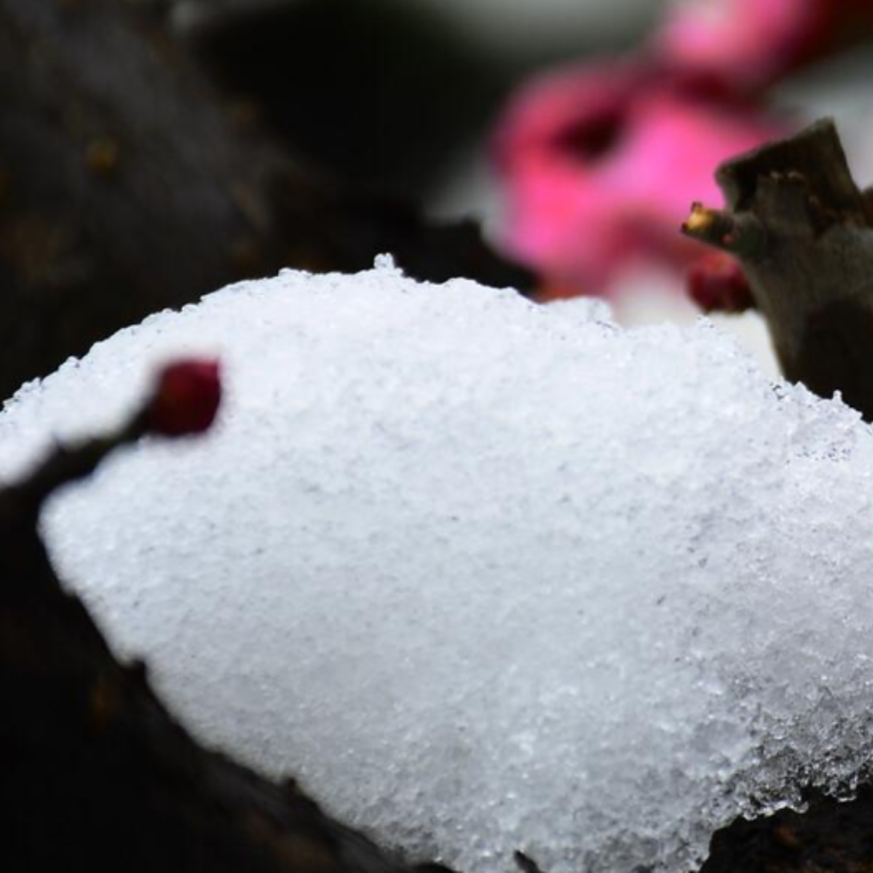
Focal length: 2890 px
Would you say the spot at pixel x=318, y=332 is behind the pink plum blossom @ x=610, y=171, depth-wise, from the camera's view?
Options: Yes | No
No

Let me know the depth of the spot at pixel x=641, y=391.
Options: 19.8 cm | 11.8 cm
11.8 cm

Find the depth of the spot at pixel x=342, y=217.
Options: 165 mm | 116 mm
165 mm

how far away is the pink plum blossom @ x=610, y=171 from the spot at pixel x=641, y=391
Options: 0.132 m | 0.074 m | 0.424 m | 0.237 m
0.132 m

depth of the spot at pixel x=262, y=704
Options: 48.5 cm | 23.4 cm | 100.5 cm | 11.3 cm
11.3 cm

